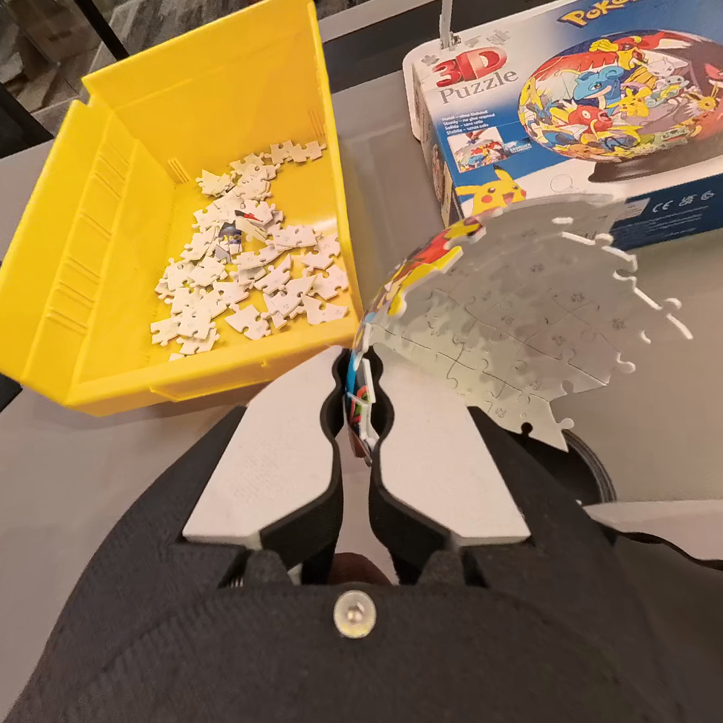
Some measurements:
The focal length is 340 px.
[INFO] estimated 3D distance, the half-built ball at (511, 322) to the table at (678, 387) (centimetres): 10.6
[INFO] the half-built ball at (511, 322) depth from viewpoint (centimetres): 17.0
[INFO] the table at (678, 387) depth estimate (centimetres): 18.8
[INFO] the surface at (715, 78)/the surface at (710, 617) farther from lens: surface at (715, 78)
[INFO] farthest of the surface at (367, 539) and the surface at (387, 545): surface at (367, 539)
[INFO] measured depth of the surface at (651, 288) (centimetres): 21.6
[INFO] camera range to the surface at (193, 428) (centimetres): 24.9
